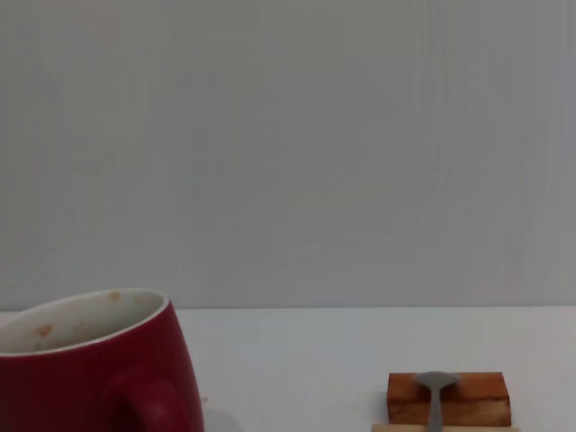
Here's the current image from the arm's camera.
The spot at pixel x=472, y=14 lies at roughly 391 millimeters from the camera.
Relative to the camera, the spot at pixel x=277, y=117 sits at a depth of 442 millimeters.
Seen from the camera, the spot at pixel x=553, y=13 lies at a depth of 380 millimeters.
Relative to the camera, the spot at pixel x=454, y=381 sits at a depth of 292 millimeters.
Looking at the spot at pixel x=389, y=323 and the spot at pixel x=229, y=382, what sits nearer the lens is the spot at pixel x=229, y=382.
